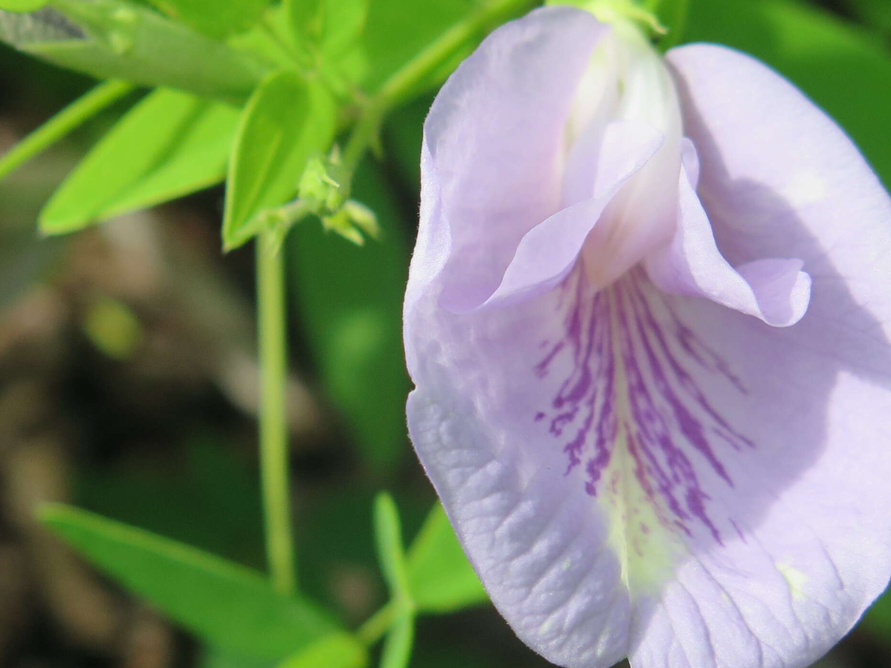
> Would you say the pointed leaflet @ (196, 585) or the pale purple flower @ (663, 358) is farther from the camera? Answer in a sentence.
The pointed leaflet is farther.
